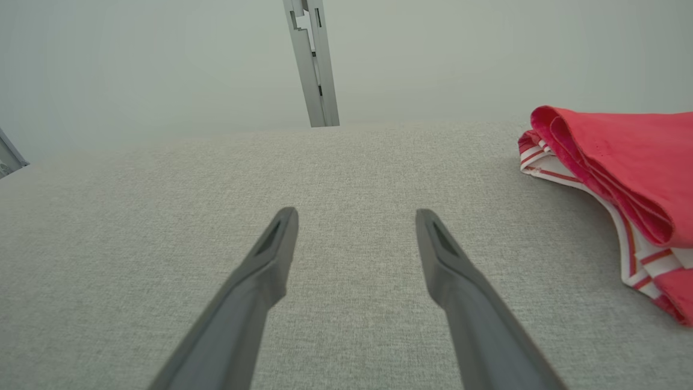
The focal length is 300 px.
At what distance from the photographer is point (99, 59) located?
70.0cm

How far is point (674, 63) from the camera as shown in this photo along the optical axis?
23.50 inches

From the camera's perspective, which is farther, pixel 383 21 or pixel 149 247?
pixel 383 21

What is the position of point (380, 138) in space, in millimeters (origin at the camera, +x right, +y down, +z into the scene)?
(44, -72, 378)

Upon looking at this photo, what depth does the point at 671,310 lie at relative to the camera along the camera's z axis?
0.532 feet

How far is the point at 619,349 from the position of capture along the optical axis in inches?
6.09

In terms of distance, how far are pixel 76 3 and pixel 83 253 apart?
0.701 metres

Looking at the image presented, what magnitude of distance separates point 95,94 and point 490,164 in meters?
0.950

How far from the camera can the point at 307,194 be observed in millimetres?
289

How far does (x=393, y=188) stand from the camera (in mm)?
281

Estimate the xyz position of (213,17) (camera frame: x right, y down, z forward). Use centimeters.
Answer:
(-28.7, -38.4, 63.0)

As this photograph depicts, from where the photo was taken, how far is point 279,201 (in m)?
0.286

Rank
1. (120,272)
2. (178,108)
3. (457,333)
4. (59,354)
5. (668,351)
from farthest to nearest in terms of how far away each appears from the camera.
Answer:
(178,108), (120,272), (59,354), (668,351), (457,333)

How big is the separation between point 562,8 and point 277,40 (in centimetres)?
58.4

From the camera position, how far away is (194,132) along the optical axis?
2.609 feet

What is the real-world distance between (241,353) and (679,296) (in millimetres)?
223

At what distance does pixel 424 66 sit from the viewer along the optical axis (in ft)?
2.143

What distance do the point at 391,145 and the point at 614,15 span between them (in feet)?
1.965

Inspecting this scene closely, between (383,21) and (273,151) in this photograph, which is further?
(383,21)

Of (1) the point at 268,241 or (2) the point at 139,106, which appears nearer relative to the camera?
(1) the point at 268,241

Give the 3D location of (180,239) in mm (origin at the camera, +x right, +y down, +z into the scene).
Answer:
(-146, 39, 263)

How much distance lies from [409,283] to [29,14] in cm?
102.1

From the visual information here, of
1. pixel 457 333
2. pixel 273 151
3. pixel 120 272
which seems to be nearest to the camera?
pixel 457 333
